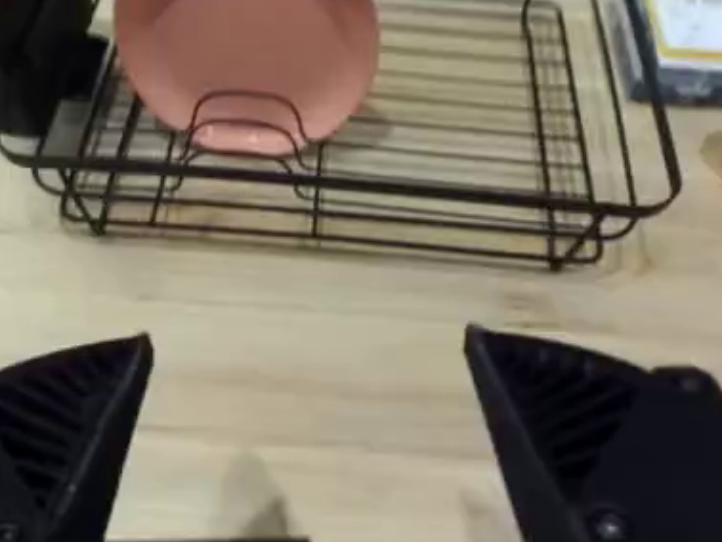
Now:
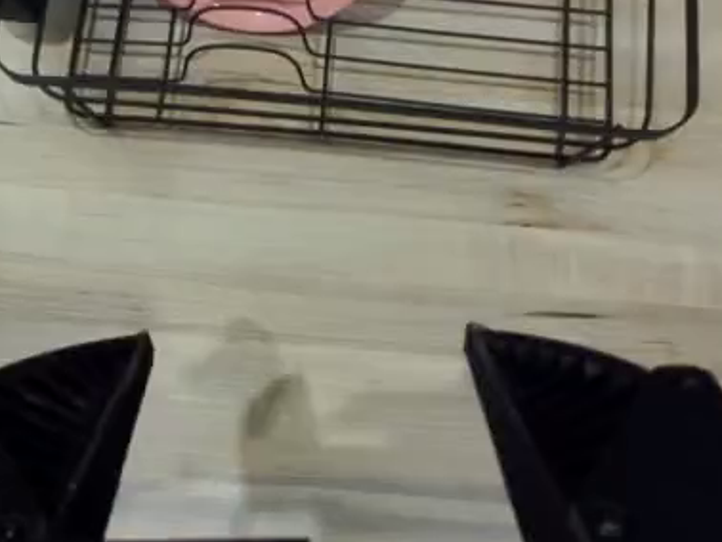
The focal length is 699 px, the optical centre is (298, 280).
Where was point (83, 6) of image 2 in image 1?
[87, 131]
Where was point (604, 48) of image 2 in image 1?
[581, 167]
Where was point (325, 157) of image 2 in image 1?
[319, 263]
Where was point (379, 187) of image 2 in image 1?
[372, 291]
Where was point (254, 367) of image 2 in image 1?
[241, 472]
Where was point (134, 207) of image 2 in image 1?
[120, 308]
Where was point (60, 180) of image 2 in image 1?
[46, 282]
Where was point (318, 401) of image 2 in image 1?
[312, 512]
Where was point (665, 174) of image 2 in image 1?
[660, 279]
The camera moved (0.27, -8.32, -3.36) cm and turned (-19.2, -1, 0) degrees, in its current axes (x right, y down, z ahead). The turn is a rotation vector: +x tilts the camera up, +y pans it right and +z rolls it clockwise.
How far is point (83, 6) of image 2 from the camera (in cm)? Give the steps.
Match in image 1: (87, 131)
Lens distortion: small
Without the rotation = (87, 131) rotated by (19.2, 1, 0) degrees = (71, -142)
Shift in y = -142 - 6 = -148 px
Pixels from centre = -142 - 280 = -422 px
Depth = (focal length · move down - pixels from centre · move ahead) / shift = (699 · (-8.32) - (-422) · (-3.36)) / (-148) = (-5815.68 - 1417.92) / (-148) = -7233.6 / (-148) = 48.9 cm
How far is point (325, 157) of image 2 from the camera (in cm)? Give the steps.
Match in image 1: (319, 263)
Lens distortion: small
Without the rotation = (319, 263) rotated by (19.2, 1, 0) degrees = (333, 17)
Shift in y = 17 - 157 = -140 px
Pixels from centre = 17 - 280 = -263 px
Depth = (focal length · move down - pixels from centre · move ahead) / shift = (699 · (-8.32) - (-263) · (-3.36)) / (-140) = (-5815.68 - 883.68) / (-140) = -6699.36 / (-140) = 47.9 cm
